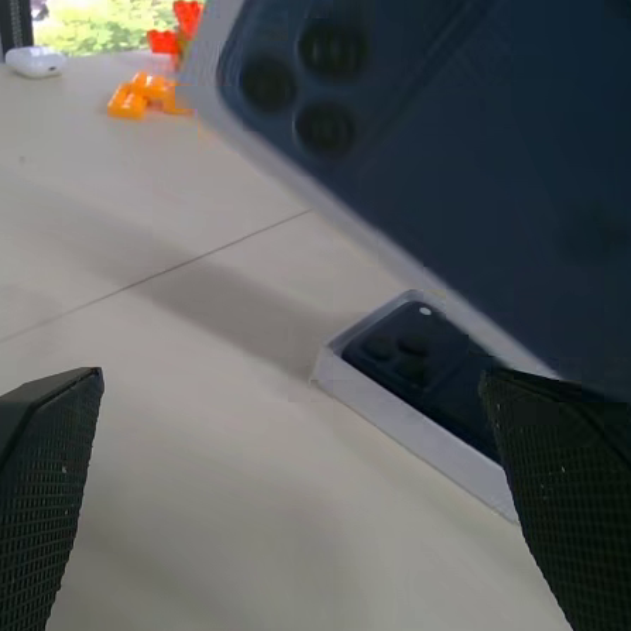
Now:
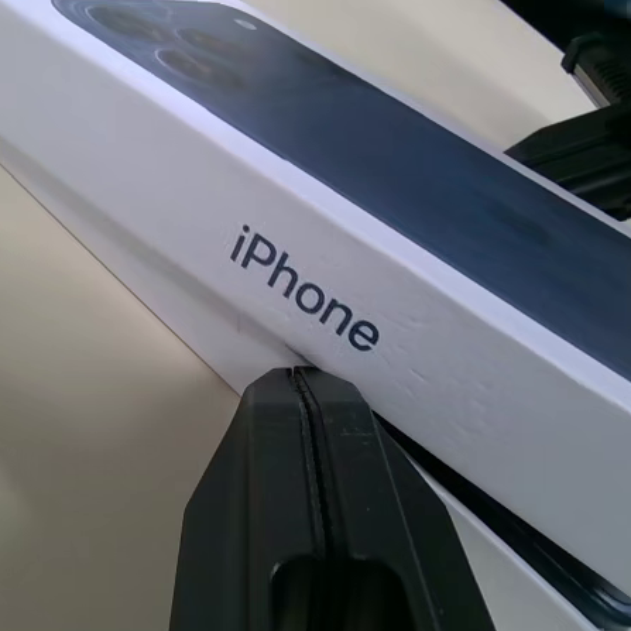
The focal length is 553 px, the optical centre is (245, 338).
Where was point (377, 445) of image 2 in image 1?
on the gripper
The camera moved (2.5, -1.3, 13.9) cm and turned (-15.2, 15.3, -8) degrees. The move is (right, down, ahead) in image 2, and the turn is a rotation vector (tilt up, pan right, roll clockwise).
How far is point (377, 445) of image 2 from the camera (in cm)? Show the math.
Same point in image 1: it moves with the camera, so can't triangulate
Depth ≈ 6.8 cm
